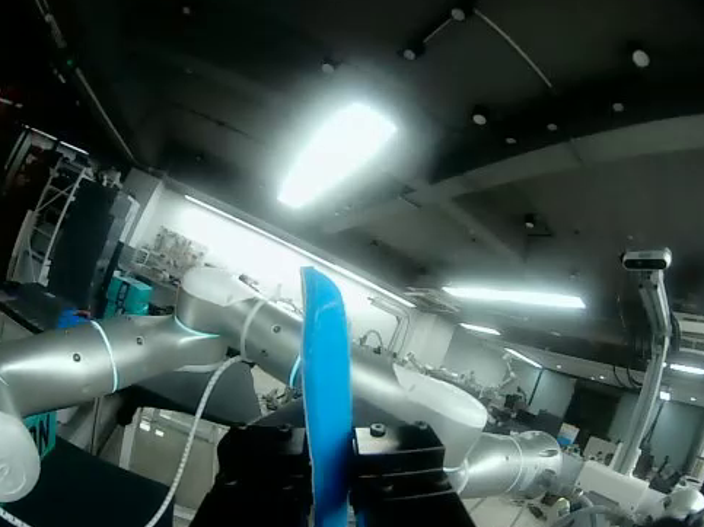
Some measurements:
<question>I'd like the distance from the camera to the spot at pixel (172,178). (in feet) Just the number.</question>
<answer>15.1</answer>
<question>I'd like the distance from the camera to the spot at pixel (283,233). (in feet) Just the number.</question>
<answer>17.0</answer>
<question>I'd like the distance from the camera to the spot at pixel (146,73). (in feet) Just the number.</question>
<answer>8.3</answer>
<question>I'd like the distance from the camera to the spot at pixel (567,139). (in feet) Just the number.</question>
<answer>4.3</answer>
<question>I'd like the distance from the camera to the spot at pixel (557,268). (in feet) Just the number.</question>
<answer>10.6</answer>
<question>I'd like the distance from the camera to the spot at pixel (190,500). (in feet) Just the number.</question>
<answer>3.7</answer>
<question>More than 6 feet between the camera and the spot at pixel (510,232)? Reply YES or NO.</question>
<answer>YES</answer>
<question>What's the distance between the spot at pixel (146,73) and the spot at pixel (190,500) in feet? Just the number.</question>
<answer>13.6</answer>
